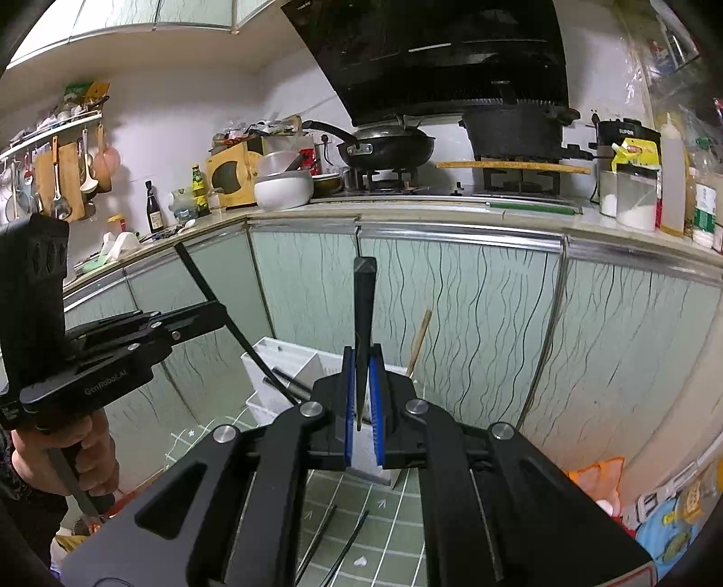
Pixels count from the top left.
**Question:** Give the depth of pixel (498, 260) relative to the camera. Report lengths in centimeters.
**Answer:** 47 cm

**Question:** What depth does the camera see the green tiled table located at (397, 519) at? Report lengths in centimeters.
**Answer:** 28 cm

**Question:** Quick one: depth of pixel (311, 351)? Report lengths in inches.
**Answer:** 15 in

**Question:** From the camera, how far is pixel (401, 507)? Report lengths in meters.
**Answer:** 0.30 m

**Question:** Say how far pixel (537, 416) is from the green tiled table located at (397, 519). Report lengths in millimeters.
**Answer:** 442 mm

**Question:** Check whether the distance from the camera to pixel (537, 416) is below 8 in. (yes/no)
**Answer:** no

